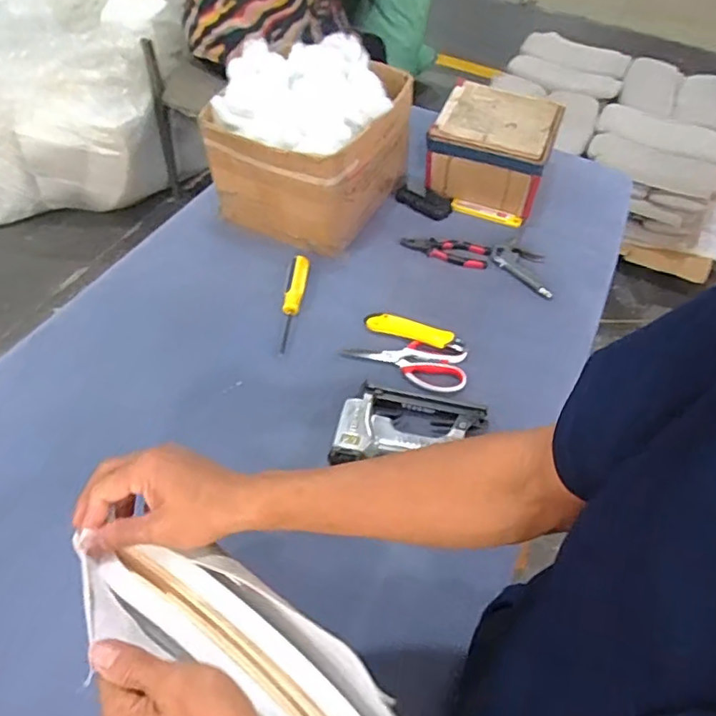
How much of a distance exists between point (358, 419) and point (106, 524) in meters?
0.355

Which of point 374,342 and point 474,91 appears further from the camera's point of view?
point 474,91

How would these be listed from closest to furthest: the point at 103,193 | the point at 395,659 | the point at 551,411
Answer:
the point at 395,659, the point at 551,411, the point at 103,193

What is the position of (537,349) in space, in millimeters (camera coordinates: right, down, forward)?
(284, -13, 863)

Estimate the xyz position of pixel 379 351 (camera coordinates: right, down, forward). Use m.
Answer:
(0.036, -0.010, 0.852)

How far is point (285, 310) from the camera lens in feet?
2.961

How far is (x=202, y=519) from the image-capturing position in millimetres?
427

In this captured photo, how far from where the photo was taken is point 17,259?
2084 mm

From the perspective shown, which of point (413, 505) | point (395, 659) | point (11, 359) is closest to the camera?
point (413, 505)

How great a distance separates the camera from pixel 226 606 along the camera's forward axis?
0.434 meters

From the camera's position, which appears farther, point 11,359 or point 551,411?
point 11,359

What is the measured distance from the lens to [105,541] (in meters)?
0.441

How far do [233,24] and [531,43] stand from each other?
4.127ft

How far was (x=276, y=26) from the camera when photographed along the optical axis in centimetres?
183.1

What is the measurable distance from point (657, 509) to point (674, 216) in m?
1.877

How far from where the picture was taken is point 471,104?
41.79 inches

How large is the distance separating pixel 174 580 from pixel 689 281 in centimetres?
202.3

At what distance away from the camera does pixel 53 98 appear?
1860 millimetres

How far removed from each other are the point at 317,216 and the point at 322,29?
135.5 centimetres

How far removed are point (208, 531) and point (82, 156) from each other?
1.886 metres

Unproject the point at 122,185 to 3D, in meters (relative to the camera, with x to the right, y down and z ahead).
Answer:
(-0.800, -0.595, 2.041)

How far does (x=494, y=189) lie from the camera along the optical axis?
1.019 metres
